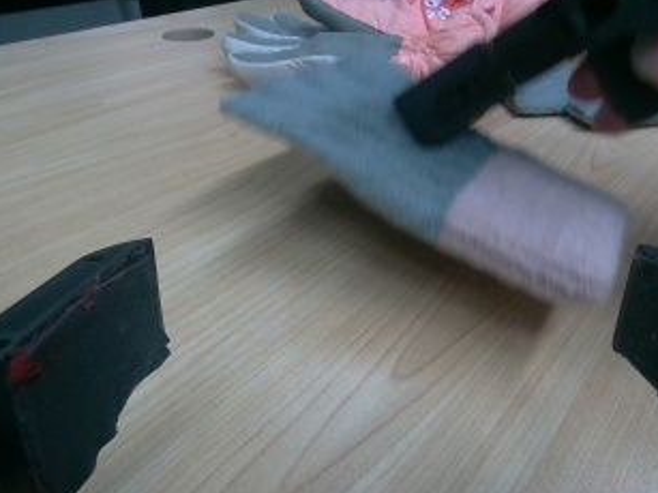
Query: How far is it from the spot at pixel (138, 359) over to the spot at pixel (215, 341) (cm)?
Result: 8.3 centimeters.
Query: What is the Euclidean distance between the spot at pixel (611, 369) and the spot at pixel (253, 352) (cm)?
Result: 12.0 centimeters.
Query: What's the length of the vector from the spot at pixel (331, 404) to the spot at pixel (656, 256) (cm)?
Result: 9.8 centimeters.
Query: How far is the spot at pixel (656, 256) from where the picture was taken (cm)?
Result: 7.7 centimeters.
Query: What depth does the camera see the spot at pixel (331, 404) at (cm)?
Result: 14.3 centimeters.
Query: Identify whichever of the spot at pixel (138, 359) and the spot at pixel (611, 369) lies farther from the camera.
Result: The spot at pixel (611, 369).
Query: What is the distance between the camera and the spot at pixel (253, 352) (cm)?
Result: 15.8 centimeters.
